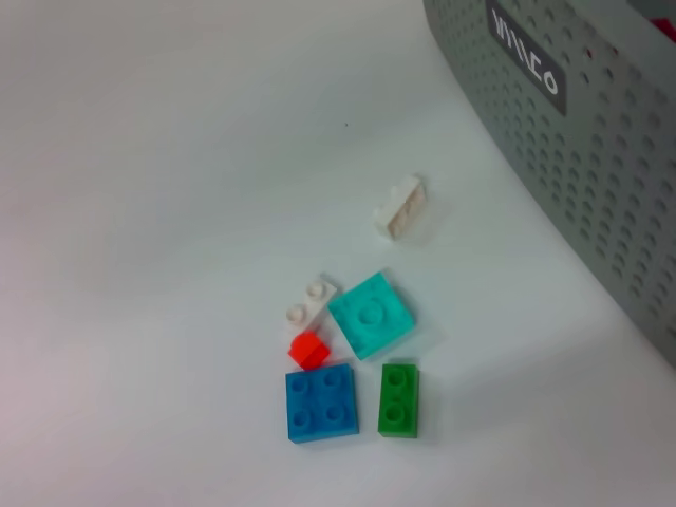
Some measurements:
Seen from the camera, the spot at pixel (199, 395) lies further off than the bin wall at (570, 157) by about 84 mm.
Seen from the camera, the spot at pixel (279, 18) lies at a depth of 436 mm.
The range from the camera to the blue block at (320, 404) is 293 mm.
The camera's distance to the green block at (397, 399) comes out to 285 mm.
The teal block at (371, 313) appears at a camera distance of 308 mm.
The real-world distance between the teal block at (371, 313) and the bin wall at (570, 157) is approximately 118 mm.
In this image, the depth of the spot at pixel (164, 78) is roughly 441 mm.
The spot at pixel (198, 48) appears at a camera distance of 446 mm.
